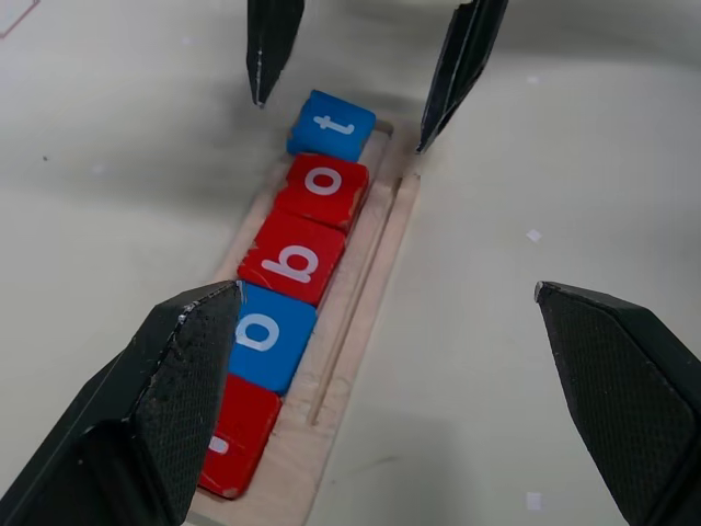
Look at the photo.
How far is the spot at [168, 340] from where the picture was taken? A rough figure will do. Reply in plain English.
Along the camera's viewing axis, the spot at [168, 340] is 7 centimeters out.
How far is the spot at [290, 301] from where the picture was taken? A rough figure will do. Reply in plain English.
Along the camera's viewing axis, the spot at [290, 301] is 15 centimeters out.
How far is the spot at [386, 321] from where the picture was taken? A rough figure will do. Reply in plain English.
Along the camera's viewing axis, the spot at [386, 321] is 16 centimeters out.
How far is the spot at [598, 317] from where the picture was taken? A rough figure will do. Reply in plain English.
Along the camera's viewing axis, the spot at [598, 317] is 8 centimeters out.
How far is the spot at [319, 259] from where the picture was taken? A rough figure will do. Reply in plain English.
Along the camera's viewing axis, the spot at [319, 259] is 16 centimeters out.
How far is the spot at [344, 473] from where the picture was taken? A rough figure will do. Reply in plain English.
Along the camera's viewing axis, the spot at [344, 473] is 13 centimeters out.
